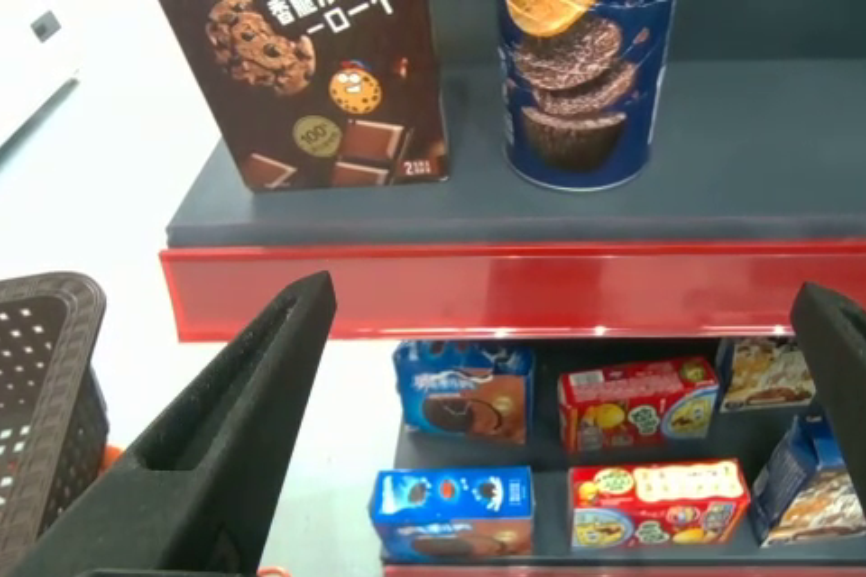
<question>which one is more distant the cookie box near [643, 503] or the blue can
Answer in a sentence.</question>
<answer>Between the cookie box near [643, 503] and the blue can, the greater distance from the camera belongs to the cookie box.</answer>
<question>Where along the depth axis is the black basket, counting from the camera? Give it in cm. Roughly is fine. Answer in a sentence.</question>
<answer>Measured from the camera, the black basket is 33 cm away.</answer>
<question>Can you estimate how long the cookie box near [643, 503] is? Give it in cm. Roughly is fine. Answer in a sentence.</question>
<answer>The span of the cookie box near [643, 503] along its longest direction is 14 cm.</answer>
